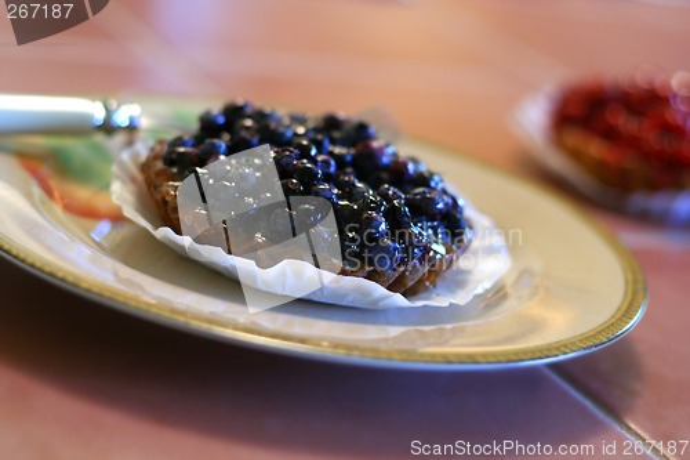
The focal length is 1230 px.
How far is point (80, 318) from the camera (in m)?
0.30
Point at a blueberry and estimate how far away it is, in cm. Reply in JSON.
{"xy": [428, 202], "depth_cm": 33.0}
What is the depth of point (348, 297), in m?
0.31
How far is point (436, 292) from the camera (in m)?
0.34
